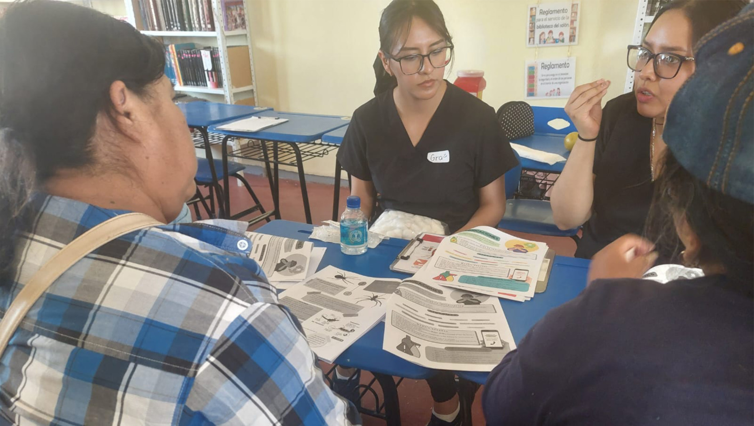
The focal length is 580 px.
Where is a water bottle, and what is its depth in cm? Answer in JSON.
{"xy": [353, 228], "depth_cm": 118.9}
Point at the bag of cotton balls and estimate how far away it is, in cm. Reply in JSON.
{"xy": [406, 225], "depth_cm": 144.9}
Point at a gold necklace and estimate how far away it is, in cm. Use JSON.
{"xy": [652, 151], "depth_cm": 128.6}
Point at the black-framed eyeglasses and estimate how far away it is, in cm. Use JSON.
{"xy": [660, 61], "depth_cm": 119.1}
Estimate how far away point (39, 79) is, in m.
0.668
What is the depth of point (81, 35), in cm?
68.0
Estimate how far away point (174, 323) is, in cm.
65.8
